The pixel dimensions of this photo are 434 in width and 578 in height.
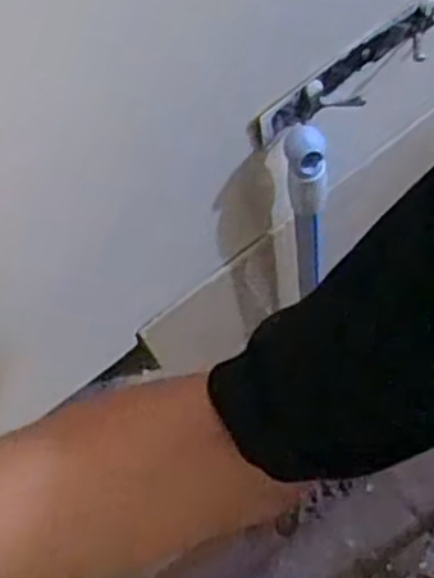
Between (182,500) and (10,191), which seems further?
(10,191)

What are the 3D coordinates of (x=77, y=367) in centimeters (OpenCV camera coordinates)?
(-10.0, 5.5, 61.9)

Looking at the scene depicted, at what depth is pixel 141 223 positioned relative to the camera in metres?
0.543

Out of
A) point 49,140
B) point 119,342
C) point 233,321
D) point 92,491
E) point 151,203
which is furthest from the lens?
point 233,321

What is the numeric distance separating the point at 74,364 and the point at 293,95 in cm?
25.0

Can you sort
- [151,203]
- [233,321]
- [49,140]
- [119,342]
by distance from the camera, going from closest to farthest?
[49,140] < [151,203] < [119,342] < [233,321]

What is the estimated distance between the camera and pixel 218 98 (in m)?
0.490

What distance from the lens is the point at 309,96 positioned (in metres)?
0.520

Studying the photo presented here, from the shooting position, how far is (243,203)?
0.580 meters

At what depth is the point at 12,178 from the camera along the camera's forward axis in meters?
0.482

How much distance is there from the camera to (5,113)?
451mm

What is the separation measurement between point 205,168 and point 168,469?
210mm

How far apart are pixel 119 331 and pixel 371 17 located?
0.285m

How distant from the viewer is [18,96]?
1.462 ft

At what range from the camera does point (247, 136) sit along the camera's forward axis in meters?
0.520

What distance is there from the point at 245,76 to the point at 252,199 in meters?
0.116

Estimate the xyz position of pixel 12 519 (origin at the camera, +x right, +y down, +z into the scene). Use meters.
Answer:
(-0.084, 0.094, 0.361)

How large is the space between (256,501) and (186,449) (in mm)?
49

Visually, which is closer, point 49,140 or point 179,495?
point 179,495

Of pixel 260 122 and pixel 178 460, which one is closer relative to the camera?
pixel 178 460

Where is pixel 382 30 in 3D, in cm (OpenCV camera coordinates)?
(10.6, -16.6, 52.4)

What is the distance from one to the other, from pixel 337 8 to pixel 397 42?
0.091 meters

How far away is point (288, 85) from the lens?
0.503 metres
